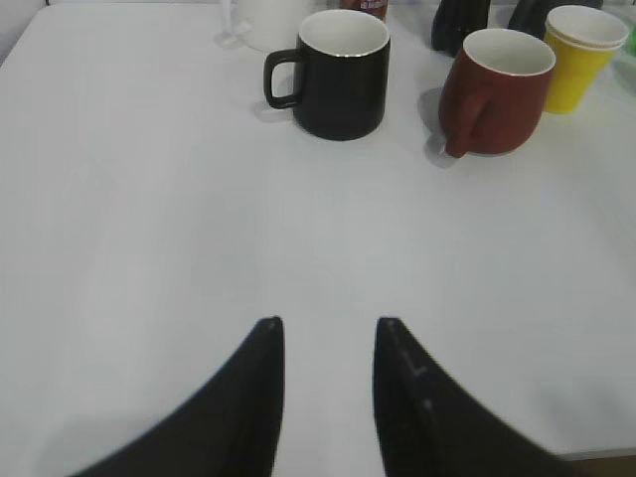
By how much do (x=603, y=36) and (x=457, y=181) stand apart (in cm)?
21.5

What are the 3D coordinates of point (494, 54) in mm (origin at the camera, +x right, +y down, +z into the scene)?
(162, -154, 452)

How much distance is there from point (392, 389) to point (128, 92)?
47.0cm

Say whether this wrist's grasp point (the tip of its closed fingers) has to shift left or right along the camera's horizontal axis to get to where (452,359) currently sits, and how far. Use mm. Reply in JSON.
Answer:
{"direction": "right", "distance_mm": 81}

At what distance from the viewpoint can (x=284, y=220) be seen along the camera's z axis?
14.98 inches

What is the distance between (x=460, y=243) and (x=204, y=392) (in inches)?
12.38

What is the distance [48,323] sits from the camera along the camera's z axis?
0.313 m

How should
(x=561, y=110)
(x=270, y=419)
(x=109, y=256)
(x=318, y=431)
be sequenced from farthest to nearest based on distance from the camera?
(x=561, y=110) → (x=109, y=256) → (x=318, y=431) → (x=270, y=419)

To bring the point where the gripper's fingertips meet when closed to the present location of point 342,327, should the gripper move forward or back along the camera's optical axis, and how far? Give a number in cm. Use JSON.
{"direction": "forward", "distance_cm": 19.9}

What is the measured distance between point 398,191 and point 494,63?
0.533ft

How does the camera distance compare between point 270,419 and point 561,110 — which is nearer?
point 270,419

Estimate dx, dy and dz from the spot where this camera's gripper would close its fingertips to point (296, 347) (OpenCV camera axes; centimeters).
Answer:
(-1.6, 4.3, 18.8)

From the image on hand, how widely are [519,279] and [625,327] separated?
0.071 meters

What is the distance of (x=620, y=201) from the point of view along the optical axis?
1.346 ft

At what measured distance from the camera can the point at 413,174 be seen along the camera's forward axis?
0.423 meters

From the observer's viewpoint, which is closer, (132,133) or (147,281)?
(147,281)

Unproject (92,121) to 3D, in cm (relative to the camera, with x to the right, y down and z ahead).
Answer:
(-20.8, -9.3, 45.5)

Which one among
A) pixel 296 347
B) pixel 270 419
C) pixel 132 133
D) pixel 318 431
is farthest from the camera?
pixel 132 133

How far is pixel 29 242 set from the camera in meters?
0.356

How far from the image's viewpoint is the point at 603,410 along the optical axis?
0.945 feet

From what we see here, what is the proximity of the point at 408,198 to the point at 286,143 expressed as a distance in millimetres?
123

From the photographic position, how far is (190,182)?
15.96 inches

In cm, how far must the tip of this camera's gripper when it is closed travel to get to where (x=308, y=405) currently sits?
17.8

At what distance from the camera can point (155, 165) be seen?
1.371ft

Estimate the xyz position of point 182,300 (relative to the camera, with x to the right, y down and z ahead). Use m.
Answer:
(-0.091, 0.053, 0.328)

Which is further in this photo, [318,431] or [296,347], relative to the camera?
[296,347]

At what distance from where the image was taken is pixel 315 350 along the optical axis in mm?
306
